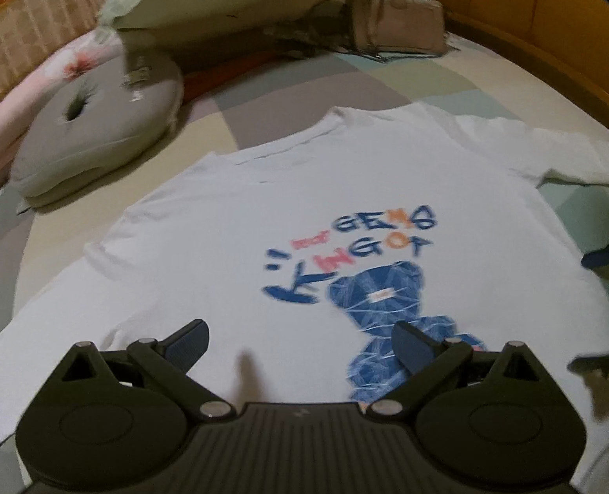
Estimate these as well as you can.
What's the distance from my viewpoint to the beige bag at pixel (398, 20), in millimetres? Digits only.
Answer:
415
Which one is farther, camera-wise: the white long-sleeved shirt at pixel (225, 245) or the round grey cushion at pixel (96, 122)?
Answer:
round grey cushion
depth from camera for the surface at (548, 237)
I need it in millimetres. Digits only.
Answer:
196
Along the viewing direction, how far away is the surface at (104, 64), in millimetres? Digits only.
Answer:
357
Would the surface at (293, 239) be farther from the viewpoint than the surface at (145, 192)? Write 1 for yes and 0 for no.
Answer:
0
Between the surface at (401, 64) and the surface at (195, 149), which is at greater depth?
Answer:
surface at (401, 64)
From this vantage point, how far off is the surface at (394, 136), in millimetres? Digits only.
Answer:
287
